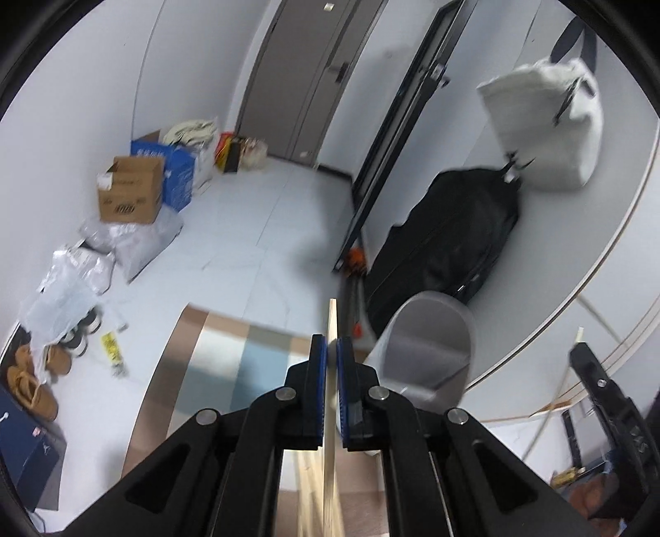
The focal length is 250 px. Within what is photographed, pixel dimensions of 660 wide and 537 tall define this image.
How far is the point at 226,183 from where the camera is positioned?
147.9cm

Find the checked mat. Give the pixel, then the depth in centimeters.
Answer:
[215,364], 28.2 centimeters

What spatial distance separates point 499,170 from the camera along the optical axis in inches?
16.37

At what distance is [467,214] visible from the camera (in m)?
0.394

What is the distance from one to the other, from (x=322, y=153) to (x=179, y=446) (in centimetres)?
245.6

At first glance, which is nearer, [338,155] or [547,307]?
[547,307]

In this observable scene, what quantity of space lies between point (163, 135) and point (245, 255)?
2.907 feet

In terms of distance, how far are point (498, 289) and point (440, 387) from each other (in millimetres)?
302

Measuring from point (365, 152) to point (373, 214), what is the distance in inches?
44.10

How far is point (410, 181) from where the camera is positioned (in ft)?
3.320

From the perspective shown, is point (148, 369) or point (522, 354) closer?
point (522, 354)

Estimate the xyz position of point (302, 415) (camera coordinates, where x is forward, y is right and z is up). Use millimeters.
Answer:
(69, -8, -40)

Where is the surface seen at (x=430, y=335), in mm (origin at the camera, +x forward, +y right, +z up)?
(254, 109, -57)

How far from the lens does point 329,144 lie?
6.899 feet

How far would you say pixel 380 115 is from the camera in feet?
6.154

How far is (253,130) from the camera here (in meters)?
2.006

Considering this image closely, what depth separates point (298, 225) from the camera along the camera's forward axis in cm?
140.5

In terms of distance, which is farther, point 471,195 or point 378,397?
point 471,195

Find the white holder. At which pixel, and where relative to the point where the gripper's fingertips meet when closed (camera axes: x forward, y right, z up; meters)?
[429, 351], offset (0.103, 0.101, -0.035)
